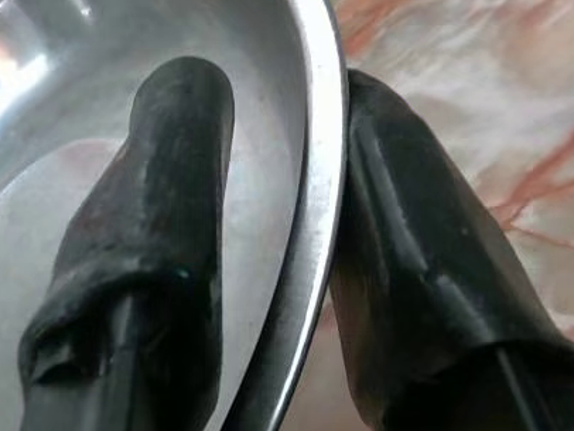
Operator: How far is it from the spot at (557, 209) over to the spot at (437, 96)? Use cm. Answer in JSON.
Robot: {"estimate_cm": 11.0}
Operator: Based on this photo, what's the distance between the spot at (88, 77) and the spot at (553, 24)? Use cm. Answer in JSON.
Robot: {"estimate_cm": 24.6}
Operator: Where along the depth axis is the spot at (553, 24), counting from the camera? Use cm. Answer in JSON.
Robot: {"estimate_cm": 30.0}
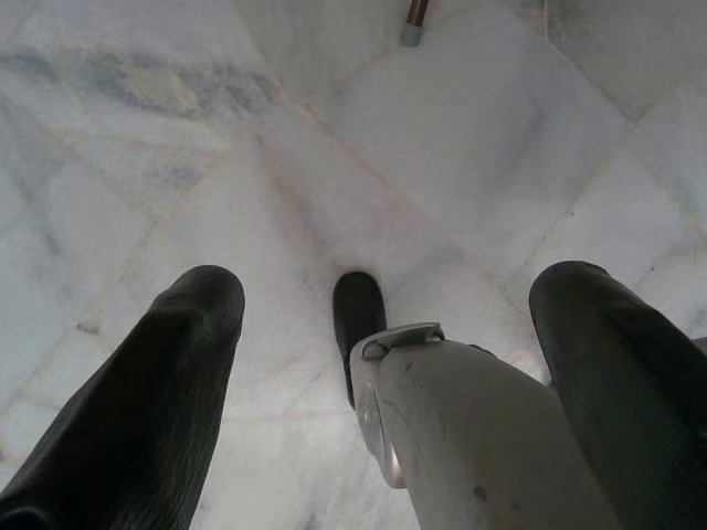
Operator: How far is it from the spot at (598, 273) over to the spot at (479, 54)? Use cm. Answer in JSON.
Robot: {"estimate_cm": 57.1}
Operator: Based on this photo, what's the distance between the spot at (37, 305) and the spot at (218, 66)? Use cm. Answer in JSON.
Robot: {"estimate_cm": 39.8}
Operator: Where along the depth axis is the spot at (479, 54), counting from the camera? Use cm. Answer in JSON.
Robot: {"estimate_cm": 58.1}
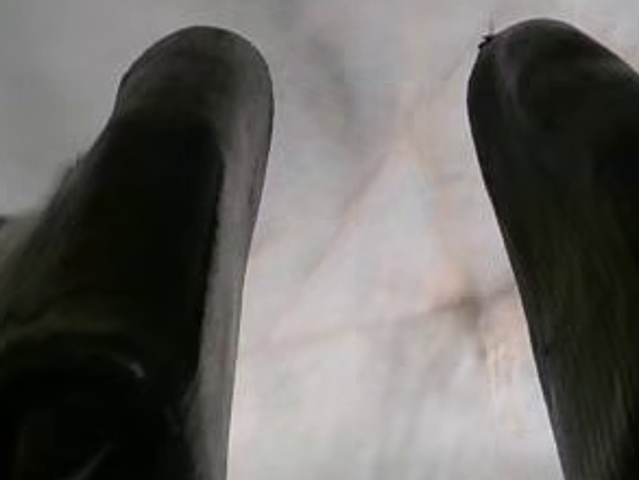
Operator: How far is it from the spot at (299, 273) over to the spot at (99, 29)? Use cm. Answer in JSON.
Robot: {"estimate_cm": 21.3}
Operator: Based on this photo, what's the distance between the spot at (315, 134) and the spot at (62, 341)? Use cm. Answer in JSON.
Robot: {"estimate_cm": 53.6}
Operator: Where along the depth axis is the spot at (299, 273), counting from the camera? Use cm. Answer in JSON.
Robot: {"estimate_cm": 61.9}
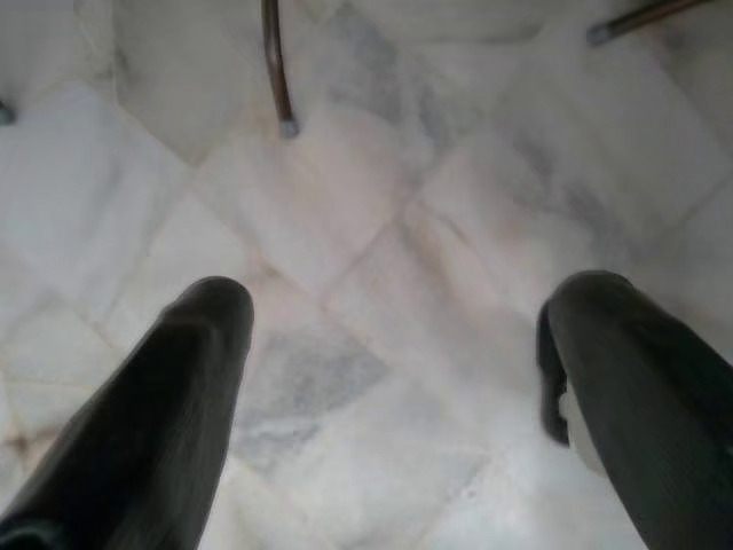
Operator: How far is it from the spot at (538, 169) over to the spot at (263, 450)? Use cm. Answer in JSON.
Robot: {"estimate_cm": 52.6}
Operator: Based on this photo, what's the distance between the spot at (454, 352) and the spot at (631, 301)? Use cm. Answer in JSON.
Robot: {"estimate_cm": 53.9}
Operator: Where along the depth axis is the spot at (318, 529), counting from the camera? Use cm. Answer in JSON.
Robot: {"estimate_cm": 63.0}
